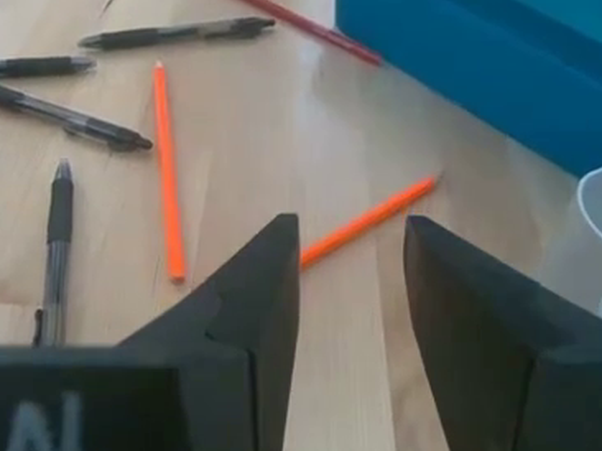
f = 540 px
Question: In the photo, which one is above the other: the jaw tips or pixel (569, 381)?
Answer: the jaw tips

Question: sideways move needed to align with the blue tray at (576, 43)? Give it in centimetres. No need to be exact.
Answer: right by 22

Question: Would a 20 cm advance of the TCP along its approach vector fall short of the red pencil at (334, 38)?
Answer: yep

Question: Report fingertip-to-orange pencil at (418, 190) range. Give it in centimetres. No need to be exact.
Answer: 21

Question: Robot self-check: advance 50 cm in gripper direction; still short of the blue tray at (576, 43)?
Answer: nope

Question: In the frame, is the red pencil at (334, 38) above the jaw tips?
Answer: yep

